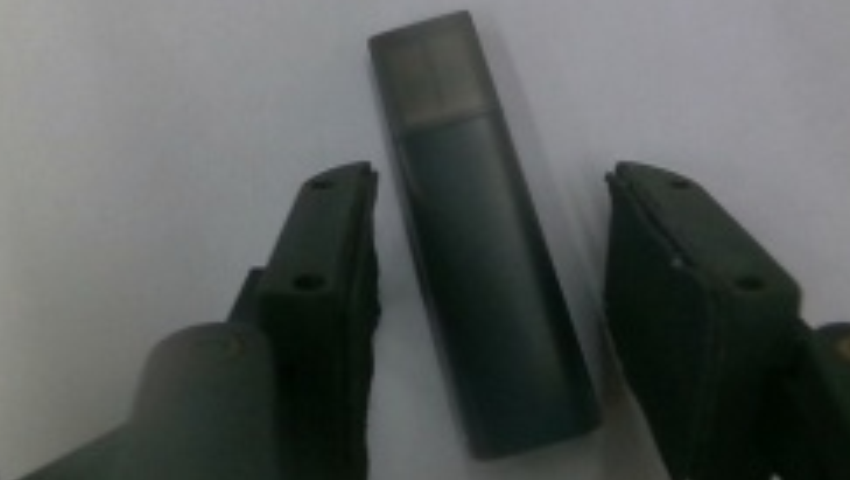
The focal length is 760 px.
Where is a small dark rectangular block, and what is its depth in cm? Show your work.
Position in the image: (480, 232)
Opposite edges: (406, 25), (539, 446)
Size in pixels = sqrt((539 - 406)**2 + (446 - 25)**2) = 442 px
True size ~ 6.1 cm
Distance = focal length * true size / size in pixels = 760 * 6.1 / 442 = 10.5 cm
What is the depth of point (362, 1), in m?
0.118
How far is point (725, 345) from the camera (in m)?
0.068
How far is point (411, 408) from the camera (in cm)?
10.9
